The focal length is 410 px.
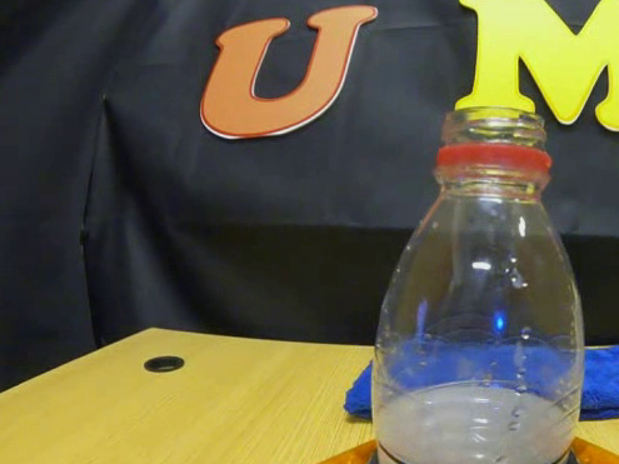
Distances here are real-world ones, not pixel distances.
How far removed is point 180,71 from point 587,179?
690 mm

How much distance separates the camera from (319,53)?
1.810ft

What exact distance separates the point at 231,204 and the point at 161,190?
0.15 m

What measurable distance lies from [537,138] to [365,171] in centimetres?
41.5

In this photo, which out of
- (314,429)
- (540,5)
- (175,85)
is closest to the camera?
(314,429)

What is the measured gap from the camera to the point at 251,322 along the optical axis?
0.57 metres

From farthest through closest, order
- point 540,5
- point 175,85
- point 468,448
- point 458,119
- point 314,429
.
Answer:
point 175,85 → point 540,5 → point 314,429 → point 458,119 → point 468,448

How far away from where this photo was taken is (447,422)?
0.08 m

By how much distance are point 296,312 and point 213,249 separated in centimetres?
16.5

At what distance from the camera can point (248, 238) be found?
1.826 feet

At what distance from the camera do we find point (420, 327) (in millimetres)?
86

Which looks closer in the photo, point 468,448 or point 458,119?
point 468,448

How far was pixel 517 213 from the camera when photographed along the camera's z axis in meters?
0.09

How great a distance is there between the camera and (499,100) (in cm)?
44.4

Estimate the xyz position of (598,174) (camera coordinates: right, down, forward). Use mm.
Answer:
(344, -94, 388)

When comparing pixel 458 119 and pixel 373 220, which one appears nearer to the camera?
pixel 458 119

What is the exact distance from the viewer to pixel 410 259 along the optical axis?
97 mm

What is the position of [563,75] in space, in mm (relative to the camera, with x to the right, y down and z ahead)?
(306, -254, 412)

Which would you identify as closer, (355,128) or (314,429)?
(314,429)

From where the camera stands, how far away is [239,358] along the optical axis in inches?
18.78

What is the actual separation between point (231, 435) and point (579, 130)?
53.9 centimetres

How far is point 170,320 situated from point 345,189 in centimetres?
39.1

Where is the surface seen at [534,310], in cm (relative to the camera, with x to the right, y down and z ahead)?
(5.0, 2.0, 7.6)
